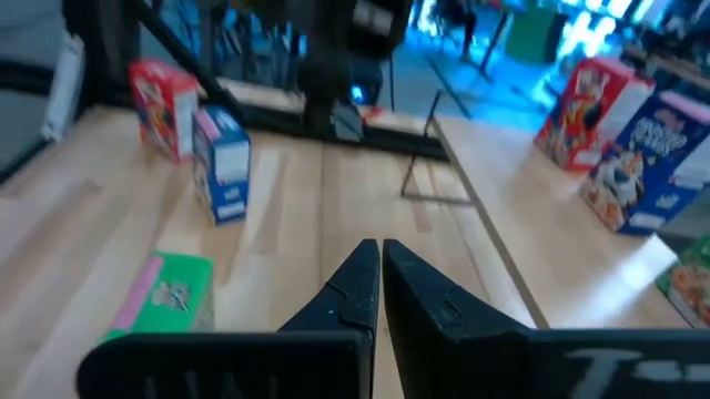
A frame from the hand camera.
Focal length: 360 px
What's the range from the camera to the spot at pixel (492, 22)? (Unit: inches)
Answer: around 175.9 inches
Please tell me whether the spot at pixel (524, 183) or the spot at pixel (653, 275) is farther from the camera.
Answer: the spot at pixel (524, 183)
Please report the distance between the lens and the spot at pixel (261, 51). (Unit: inches)
Answer: around 108.1 inches
Taking 8 inches as the threshold, is the spot at pixel (587, 221) beyond it from the camera?
Answer: yes
Estimate the true distance between the spot at pixel (381, 53) and the spot at pixel (653, 275). (Unit: inches)
Answer: around 12.1 inches
Does the spot at pixel (130, 251) lie farther from the camera than the spot at pixel (381, 53)?
Answer: yes
